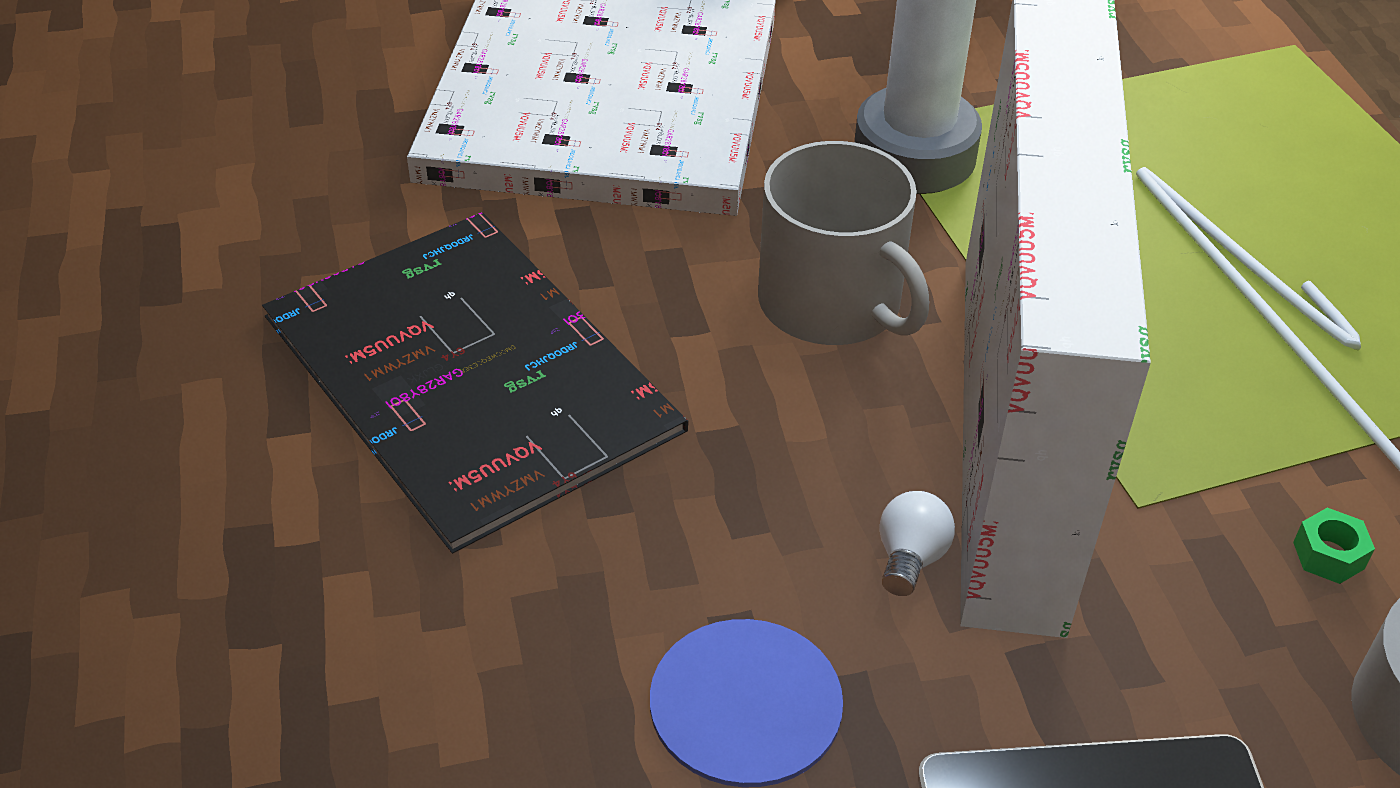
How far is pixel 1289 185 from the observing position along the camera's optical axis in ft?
3.467

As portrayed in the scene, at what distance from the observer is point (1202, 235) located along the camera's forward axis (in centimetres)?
100.9

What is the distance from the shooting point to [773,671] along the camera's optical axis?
2.563 feet

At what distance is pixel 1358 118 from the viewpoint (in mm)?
1110

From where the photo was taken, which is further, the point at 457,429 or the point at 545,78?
the point at 545,78

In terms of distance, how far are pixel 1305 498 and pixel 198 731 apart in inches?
22.78

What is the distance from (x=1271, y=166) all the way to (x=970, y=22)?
0.243 metres

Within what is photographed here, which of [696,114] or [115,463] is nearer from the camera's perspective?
[115,463]

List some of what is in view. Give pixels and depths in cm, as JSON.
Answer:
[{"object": "book", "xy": [472, 378], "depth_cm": 90.9}]

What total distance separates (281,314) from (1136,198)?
0.540 m

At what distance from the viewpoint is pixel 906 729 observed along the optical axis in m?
0.764

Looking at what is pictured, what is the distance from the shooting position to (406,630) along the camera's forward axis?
0.799 meters

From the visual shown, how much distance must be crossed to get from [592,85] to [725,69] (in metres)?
0.092

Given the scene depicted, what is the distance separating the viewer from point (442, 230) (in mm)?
998

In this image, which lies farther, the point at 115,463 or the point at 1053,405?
the point at 115,463

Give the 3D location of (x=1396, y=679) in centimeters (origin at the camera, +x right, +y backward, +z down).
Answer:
(31.4, -73.2, 12.9)

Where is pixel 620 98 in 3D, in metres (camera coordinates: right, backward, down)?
(-0.053, -1.076, -0.196)

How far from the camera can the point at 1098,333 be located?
26.57 inches
